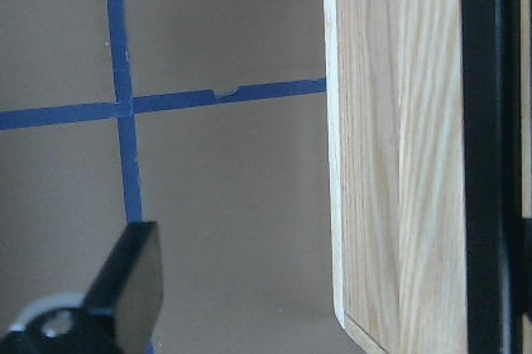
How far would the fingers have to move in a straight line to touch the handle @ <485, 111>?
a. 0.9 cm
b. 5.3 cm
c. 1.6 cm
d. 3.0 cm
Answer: b.
